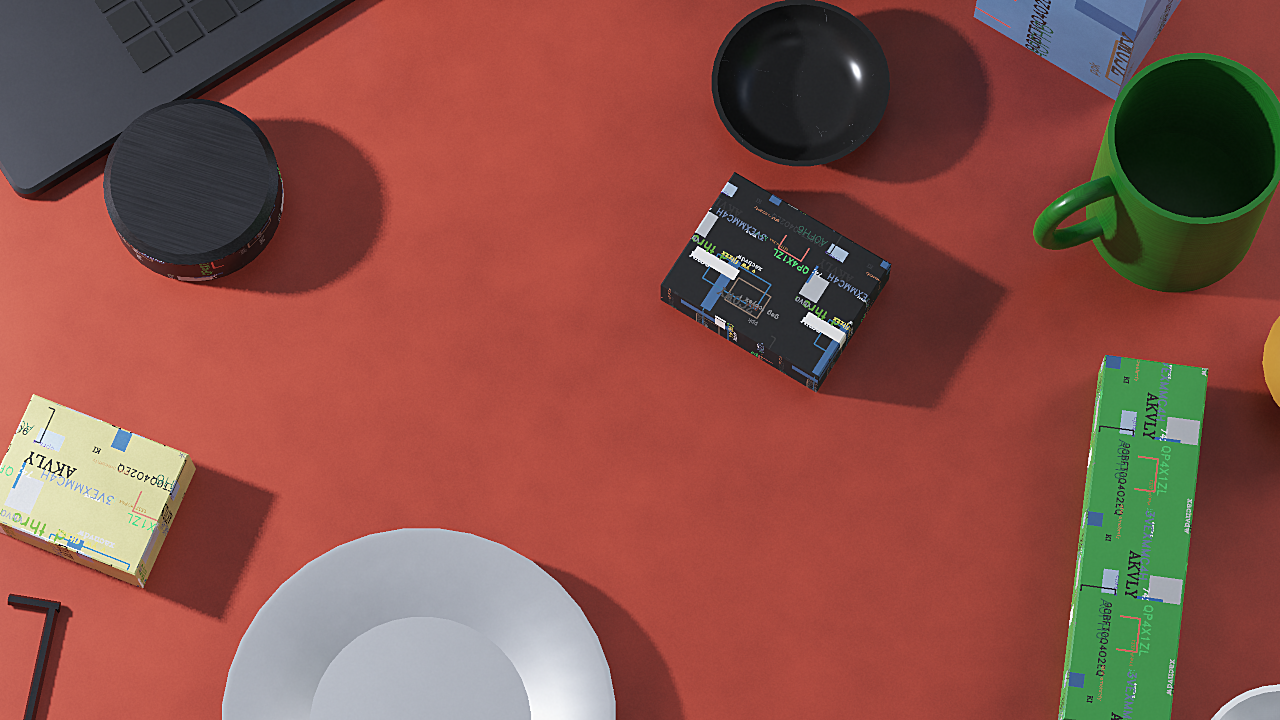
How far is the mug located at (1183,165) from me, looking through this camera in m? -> 1.93
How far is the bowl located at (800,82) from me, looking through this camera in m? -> 1.94
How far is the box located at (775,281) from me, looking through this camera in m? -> 1.89
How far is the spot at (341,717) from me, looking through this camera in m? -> 1.86
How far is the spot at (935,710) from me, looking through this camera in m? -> 1.86
